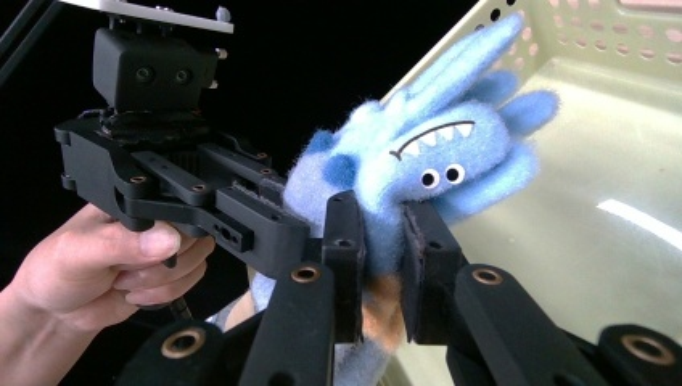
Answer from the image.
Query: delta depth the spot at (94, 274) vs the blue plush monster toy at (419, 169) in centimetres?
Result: 7.9 cm
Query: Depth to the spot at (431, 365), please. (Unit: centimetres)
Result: 21.8 cm
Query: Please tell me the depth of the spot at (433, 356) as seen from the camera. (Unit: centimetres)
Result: 22.0 cm
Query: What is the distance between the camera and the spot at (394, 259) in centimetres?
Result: 8.9 cm
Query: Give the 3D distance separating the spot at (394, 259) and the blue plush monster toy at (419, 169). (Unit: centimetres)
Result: 2.4 cm
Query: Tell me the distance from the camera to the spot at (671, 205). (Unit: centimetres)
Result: 18.1 cm
